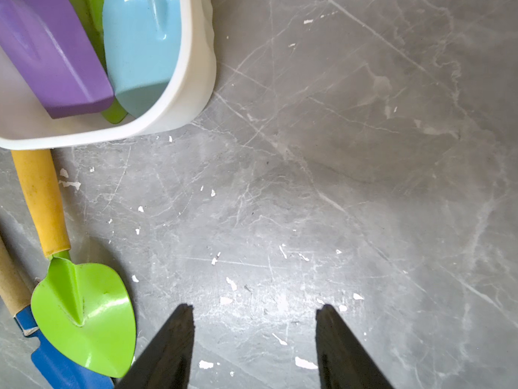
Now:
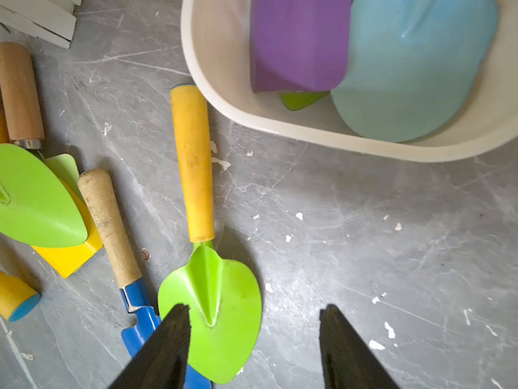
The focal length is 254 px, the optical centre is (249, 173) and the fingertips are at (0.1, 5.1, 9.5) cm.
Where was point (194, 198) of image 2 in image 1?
[38, 219]
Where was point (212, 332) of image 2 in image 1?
[83, 330]
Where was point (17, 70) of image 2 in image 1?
out of view
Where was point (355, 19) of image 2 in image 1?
[110, 41]
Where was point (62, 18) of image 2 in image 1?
out of view
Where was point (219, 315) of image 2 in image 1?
[86, 314]
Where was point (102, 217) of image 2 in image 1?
out of view
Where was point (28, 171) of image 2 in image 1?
out of view
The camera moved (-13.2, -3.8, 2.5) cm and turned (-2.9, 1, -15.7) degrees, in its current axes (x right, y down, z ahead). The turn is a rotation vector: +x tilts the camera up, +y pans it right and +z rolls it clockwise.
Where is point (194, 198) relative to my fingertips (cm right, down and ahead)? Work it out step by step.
Match in image 1: (38, 219)
Lens distortion: small
Without the rotation = (38, 219) rotated by (2.9, -1, 15.7) degrees = (28, 147)
Parallax in x = 28 − 194 = -166 px
Pixels from centre = 28 − 249 = -221 px
Depth = (focal length × move right − pixels from centre × move ahead) ÷ parallax = (254 × (-13.2) − (-221) × 2.5) ÷ (-166) = (-3352.8 − (-552.5)) ÷ (-166) = -2800.3 ÷ (-166) = 16.9 cm
Right of the camera ≈ -3.6 cm
Down from the camera ≈ 1.5 cm
From the fingertips = (right, down, depth) − fingertips = (-3.6, 1.5, 16.9) − (0.1, 5.1, 9.5) = (-3.7, -3.6, 7.4) cm
If I closed now, would that point be between the fingertips? no
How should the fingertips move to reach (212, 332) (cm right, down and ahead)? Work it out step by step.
Match in image 1: (83, 330)
Lens distortion: small
Without the rotation = (83, 330) rotated by (2.9, -1, 15.7) degrees = (47, 265)
Parallax in x = 47 − 212 = -165 px
Pixels from centre = 47 − 249 = -202 px
Depth = (focal length × move right − pixels from centre × move ahead) ÷ parallax = (254 × (-13.2) − (-202) × 2.5) ÷ (-165) = (-3352.8 − (-505)) ÷ (-165) = -2847.8 ÷ (-165) = 17.3 cm
Right of the camera ≈ -2.5 cm
Down from the camera ≈ 10.1 cm
From the fingertips = (right, down, depth) − fingertips = (-2.5, 10.1, 17.3) − (0.1, 5.1, 9.5) = (-2.6, 5.0, 7.8) cm
If I closed now, would that point be between the fingertips? no
